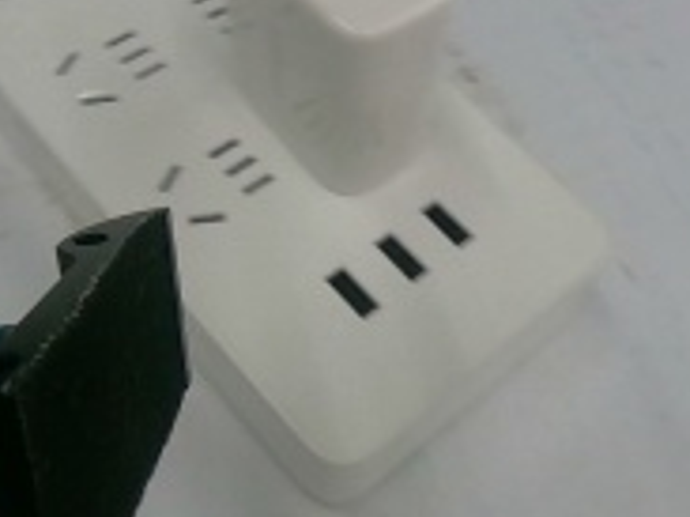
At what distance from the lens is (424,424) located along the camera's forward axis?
164mm

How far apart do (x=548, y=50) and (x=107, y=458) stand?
0.680 ft

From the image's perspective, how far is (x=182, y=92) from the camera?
19.8cm

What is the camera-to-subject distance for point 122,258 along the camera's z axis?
0.099 meters

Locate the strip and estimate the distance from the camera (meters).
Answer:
(228, 137), 0.192 meters

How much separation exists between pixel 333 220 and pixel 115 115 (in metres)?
0.057

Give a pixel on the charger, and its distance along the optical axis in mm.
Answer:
(337, 24), 147 mm

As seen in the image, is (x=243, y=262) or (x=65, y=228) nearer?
(x=243, y=262)

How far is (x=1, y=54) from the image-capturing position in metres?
0.201

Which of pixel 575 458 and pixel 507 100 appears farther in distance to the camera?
pixel 507 100

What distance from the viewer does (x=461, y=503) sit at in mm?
180

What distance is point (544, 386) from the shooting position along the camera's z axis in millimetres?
196

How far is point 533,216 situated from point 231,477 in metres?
0.089

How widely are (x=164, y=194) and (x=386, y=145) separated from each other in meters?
0.050

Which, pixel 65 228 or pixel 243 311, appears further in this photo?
pixel 65 228

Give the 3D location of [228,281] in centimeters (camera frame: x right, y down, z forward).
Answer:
(-2.4, 0.5, 17.3)

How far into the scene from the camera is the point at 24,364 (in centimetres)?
7.6

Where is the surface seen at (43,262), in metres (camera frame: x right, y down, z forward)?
(-0.073, 0.001, 0.206)

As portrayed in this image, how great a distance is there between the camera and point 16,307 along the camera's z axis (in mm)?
199
